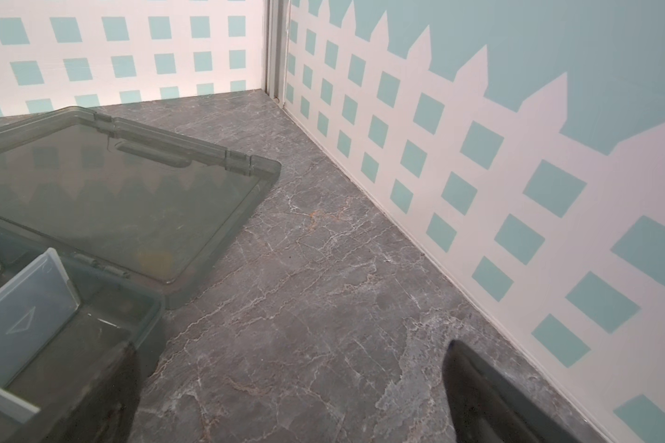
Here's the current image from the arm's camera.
measured fingertip distance to the dividers:
0.172 m
jaw tip to the lid distance:
0.286 m
